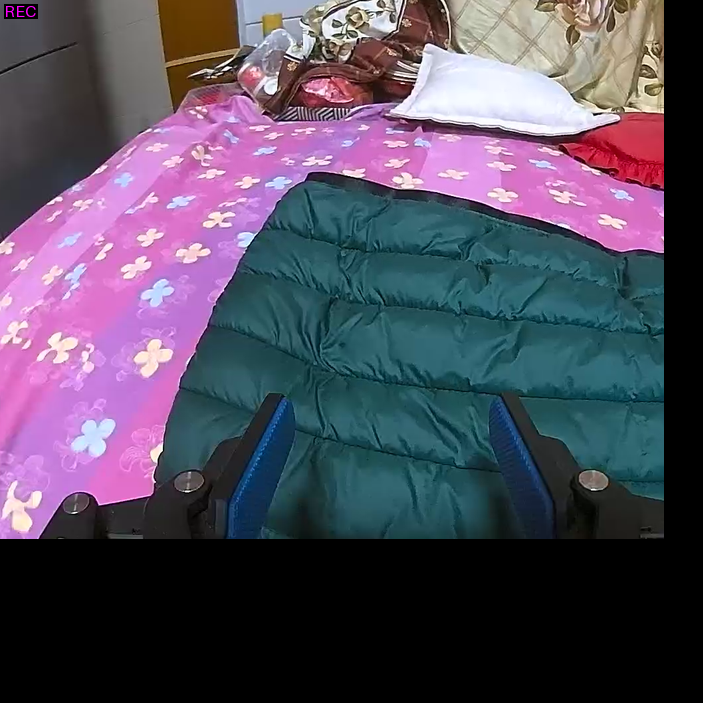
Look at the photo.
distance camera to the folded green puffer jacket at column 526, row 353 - 168 mm
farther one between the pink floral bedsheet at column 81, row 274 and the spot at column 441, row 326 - The pink floral bedsheet at column 81, row 274
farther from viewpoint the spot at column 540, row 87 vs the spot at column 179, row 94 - The spot at column 179, row 94
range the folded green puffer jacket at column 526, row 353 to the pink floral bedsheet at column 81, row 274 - 480 mm
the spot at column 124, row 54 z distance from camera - 1347 mm
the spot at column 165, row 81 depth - 1366 mm
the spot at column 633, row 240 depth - 394 mm
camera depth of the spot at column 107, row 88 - 1454 mm
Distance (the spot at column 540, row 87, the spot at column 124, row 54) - 1520 mm
